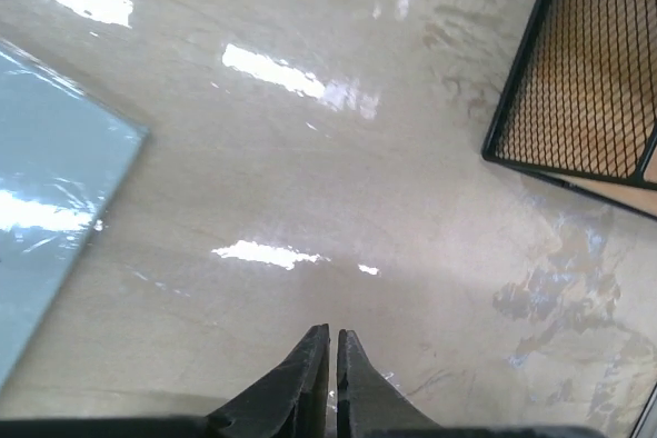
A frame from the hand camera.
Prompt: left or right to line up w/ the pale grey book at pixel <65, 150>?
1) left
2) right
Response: 1)

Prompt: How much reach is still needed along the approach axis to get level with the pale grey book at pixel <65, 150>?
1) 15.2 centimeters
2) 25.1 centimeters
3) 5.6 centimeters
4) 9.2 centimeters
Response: 3)

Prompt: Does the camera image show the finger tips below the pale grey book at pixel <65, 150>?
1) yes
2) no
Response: 1)

